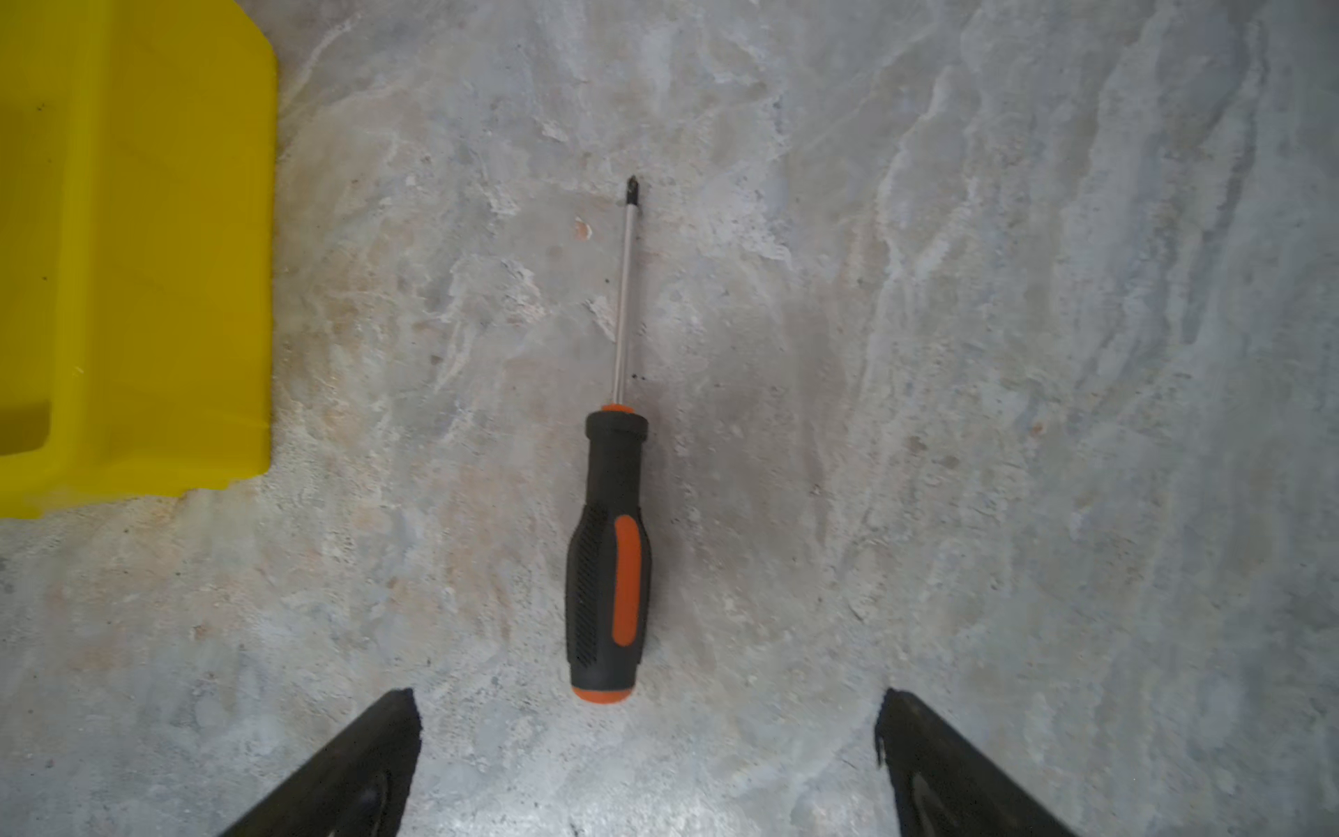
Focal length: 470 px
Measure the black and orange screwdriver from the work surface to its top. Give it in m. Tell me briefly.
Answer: It stands 0.030 m high.
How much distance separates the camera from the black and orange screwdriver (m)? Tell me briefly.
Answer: It's about 0.160 m away.
